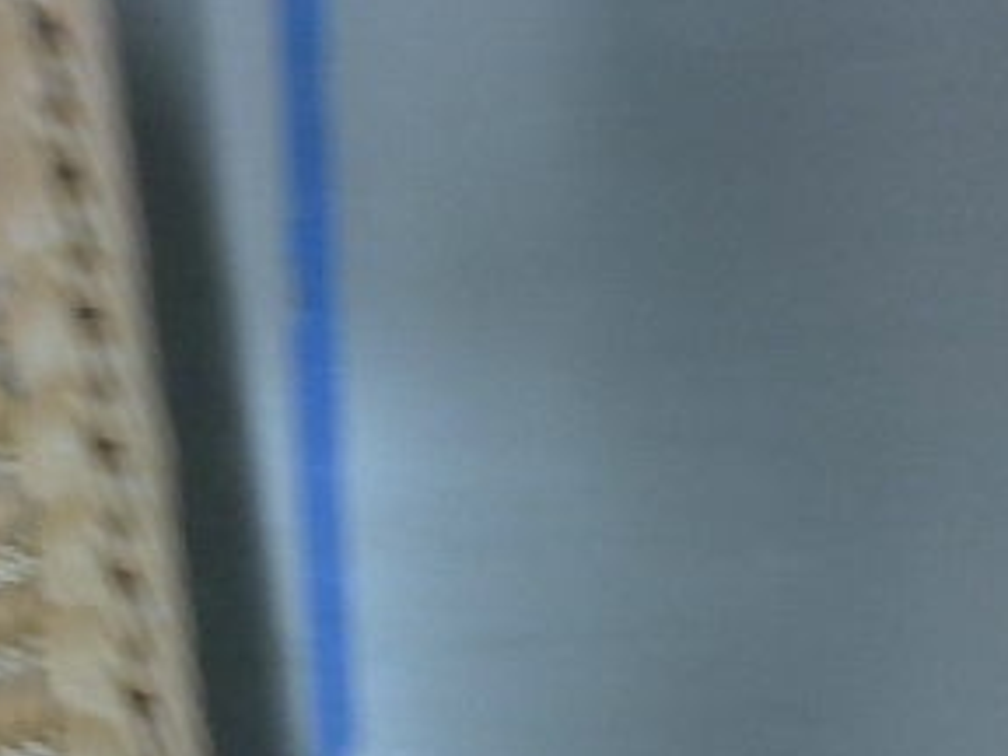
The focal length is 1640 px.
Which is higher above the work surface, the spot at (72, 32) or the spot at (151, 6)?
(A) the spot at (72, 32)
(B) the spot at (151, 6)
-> A
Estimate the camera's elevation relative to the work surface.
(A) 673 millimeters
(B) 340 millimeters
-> B
